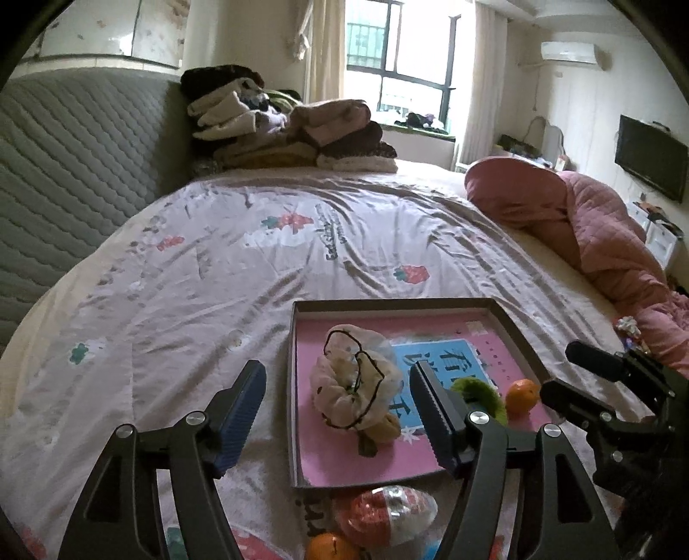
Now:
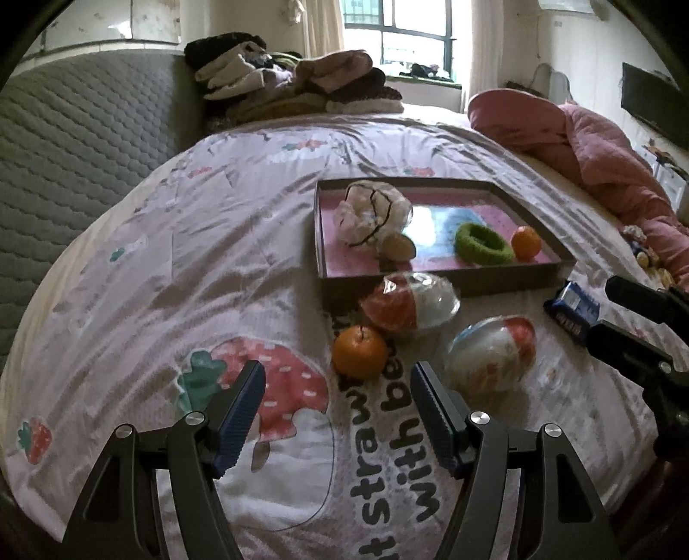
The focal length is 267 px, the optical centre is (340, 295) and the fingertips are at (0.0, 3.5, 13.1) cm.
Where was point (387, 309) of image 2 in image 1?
[362, 533]
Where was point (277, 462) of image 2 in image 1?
out of view
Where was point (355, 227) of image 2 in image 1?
[335, 401]
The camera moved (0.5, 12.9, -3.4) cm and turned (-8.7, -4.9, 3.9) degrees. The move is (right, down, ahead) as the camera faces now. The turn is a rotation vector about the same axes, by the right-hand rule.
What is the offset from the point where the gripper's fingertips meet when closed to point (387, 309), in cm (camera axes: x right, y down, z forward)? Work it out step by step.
Same point in image 1: (362, 533)
Lens distortion: too large to triangulate
Depth ≈ 18.1 cm
Right of the camera = (x - centre x) * depth / focal length = (387 - 340) * 18.1 / 267 = 3.2 cm
Down from the camera = (y - centre y) * depth / focal length = (309 - 295) * 18.1 / 267 = 0.9 cm
Offset = (right, down, depth) - fingertips = (3.2, 0.9, 18.1) - (0.0, 3.5, 13.1) = (3.2, -2.6, 5.0) cm
Would the fingertips close on that exact spot? no
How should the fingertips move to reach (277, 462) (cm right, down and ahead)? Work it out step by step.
Same point in image 1: out of view, so can't triangulate
Depth ≈ 14.0 cm
Right of the camera ≈ -3.9 cm
Down from the camera ≈ 10.5 cm
Offset = (right, down, depth) - fingertips = (-3.9, 10.5, 14.0) - (0.0, 3.5, 13.1) = (-3.9, 7.0, 0.9) cm
Would the fingertips close on that exact spot? no
